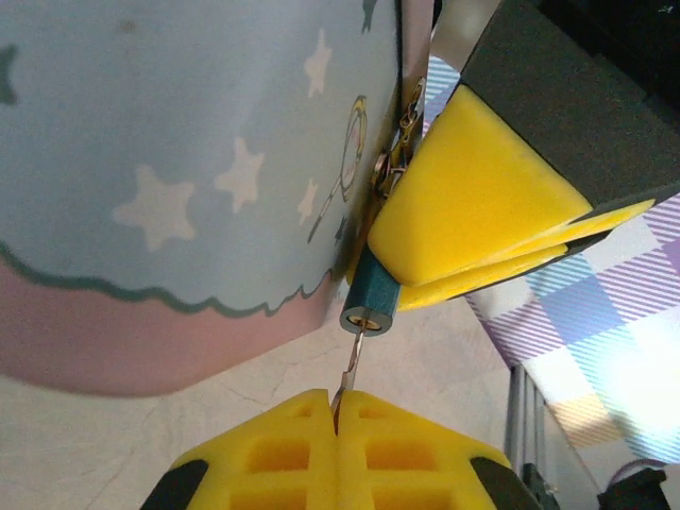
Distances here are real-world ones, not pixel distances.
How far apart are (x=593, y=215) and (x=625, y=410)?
732mm

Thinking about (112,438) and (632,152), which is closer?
(632,152)

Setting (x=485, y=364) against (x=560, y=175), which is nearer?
(x=560, y=175)

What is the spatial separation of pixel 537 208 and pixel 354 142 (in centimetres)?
3.7

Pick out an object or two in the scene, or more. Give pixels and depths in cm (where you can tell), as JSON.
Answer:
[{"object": "padlock", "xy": [374, 302], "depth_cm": 9.0}, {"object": "key", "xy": [352, 367]}]

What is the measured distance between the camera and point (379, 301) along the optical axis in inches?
3.55

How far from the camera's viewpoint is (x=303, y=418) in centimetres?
7.7

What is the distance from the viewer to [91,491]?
6.18 inches

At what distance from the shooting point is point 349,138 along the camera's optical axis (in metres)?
0.07

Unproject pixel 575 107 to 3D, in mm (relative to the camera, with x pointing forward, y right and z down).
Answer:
(86, 50, -31)

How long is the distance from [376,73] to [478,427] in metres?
0.45

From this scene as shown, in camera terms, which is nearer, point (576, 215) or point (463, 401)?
point (576, 215)

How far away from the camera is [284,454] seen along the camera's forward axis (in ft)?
0.24

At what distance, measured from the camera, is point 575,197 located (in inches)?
3.08

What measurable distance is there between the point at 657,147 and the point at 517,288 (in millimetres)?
619

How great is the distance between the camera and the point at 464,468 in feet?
0.20

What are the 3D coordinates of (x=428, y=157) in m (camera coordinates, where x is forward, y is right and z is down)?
(0.084, 0.019, -0.020)

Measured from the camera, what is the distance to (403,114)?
0.10 m
